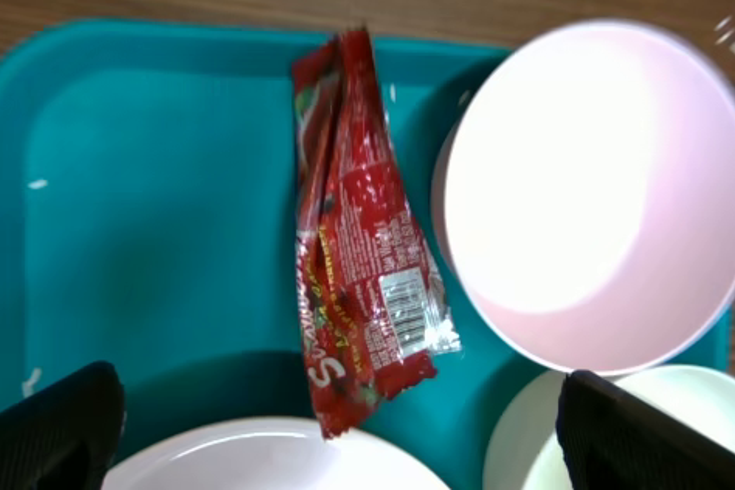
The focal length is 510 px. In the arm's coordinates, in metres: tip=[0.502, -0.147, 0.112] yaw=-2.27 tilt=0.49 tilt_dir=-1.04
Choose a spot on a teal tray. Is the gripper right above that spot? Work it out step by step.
Teal tray: pixel (126, 264)
Where the gripper would land: (299, 312)
Offset right in the picture ≈ -0.063 m
Offset up in the picture ≈ 0.013 m
Picture right, in the arm's axes = (cos(yaw), sin(yaw)) = (cos(-2.27), sin(-2.27)) = (-0.644, -0.765)
Picture up, in the arm's axes = (-sin(yaw), cos(yaw)) = (0.765, -0.644)
Move = offset right × picture right + offset up × picture up = -0.063 × (-0.644, -0.765) + 0.013 × (0.765, -0.644) = (0.051, 0.040) m
Goal = tip + move = (0.502, -0.147) + (0.051, 0.040) = (0.553, -0.107) m
Length of the move = √(0.051² + 0.040²) = 0.065 m
Lined up (within 0.02 m)? 0.065 ≥ 0.02, so no
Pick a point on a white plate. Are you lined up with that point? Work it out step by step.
White plate: pixel (250, 453)
Where the gripper would land: (299, 312)
Offset right in the picture ≈ -0.016 m
Offset up in the picture ≈ -0.055 m
Picture right, in the arm's axes = (cos(yaw), sin(yaw)) = (cos(-2.27), sin(-2.27)) = (-0.644, -0.765)
Picture up, in the arm's axes = (-sin(yaw), cos(yaw)) = (0.765, -0.644)
Move = offset right × picture right + offset up × picture up = -0.016 × (-0.644, -0.765) + (-0.055) × (0.765, -0.644) = (-0.032, 0.048) m
Goal = tip + move = (0.502, -0.147) + (-0.032, 0.048) = (0.470, -0.099) m
Length of the move = √((-0.032)² + 0.048²) = 0.058 m
Lined up (within 0.02 m)? 0.058 ≥ 0.02, so no
